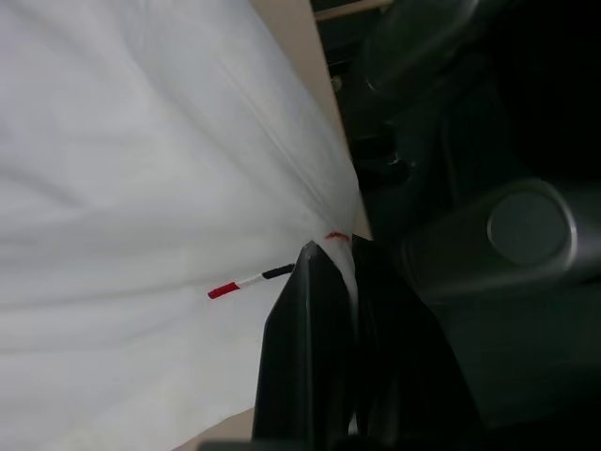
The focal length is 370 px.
Operator: Can you tell how far the surface at (x=593, y=225) is from the camera?
Robot: 25.9 cm
Operator: How far would I have to move to get from the surface at (x=312, y=321) to the surface at (x=416, y=37) in a straight line?
Robot: 39.3 cm
Operator: Give me the depth of the surface at (x=367, y=295).
Robot: 6.9 cm
Operator: Which is further into the scene, the surface at (x=416, y=37) or the surface at (x=536, y=213)?
Robot: The surface at (x=416, y=37)
Operator: From the camera's point of view, is the surface at (x=483, y=234) or the surface at (x=312, y=321) farther away?
Robot: The surface at (x=483, y=234)
Operator: How far back from the lens is the surface at (x=576, y=223)?
Robot: 26.0 cm
Operator: how far between the surface at (x=483, y=234) and the surface at (x=536, y=213)
Robot: 4.2 cm
